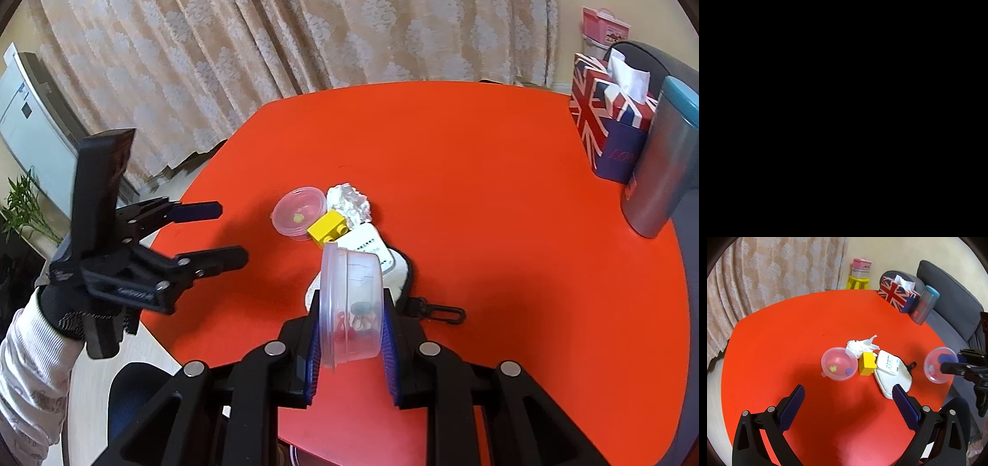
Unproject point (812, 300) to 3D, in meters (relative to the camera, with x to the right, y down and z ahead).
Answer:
(-0.121, -0.187, 0.316)

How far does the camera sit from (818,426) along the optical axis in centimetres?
13.2

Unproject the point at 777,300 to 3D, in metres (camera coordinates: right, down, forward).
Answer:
(-0.658, -0.507, 0.740)

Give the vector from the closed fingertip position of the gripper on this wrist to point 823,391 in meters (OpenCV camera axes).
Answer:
(-0.041, 0.022, 0.035)

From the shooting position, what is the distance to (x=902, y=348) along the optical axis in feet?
0.825

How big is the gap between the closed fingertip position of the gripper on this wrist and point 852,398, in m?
0.049

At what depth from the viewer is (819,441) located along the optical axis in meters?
0.118

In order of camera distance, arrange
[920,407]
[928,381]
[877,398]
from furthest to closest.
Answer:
[928,381]
[877,398]
[920,407]

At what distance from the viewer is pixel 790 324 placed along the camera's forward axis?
9.43 inches

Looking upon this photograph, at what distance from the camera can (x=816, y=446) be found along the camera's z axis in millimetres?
113

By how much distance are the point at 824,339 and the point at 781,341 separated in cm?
10.2

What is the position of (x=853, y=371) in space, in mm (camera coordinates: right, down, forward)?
(8, 24, 170)

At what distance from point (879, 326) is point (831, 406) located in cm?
23.8

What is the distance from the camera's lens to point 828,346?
0.219 metres

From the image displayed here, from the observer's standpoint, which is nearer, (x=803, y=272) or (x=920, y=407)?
(x=920, y=407)

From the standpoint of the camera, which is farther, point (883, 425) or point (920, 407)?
point (883, 425)

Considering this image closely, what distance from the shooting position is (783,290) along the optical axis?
72.9cm

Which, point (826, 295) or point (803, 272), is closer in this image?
point (826, 295)

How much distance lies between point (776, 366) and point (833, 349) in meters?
0.117

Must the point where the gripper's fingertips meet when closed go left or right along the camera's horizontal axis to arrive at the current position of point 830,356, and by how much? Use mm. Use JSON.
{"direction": "left", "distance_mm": 31}

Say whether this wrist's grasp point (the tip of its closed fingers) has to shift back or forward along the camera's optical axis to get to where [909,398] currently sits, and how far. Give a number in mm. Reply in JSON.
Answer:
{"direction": "back", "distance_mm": 52}

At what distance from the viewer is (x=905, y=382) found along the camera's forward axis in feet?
0.587

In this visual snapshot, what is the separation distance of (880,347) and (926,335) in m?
0.236

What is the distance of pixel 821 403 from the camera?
15.3 cm

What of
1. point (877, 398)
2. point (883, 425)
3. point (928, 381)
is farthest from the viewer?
point (928, 381)

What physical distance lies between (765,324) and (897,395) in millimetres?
336

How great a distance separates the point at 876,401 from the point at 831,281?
4.369ft
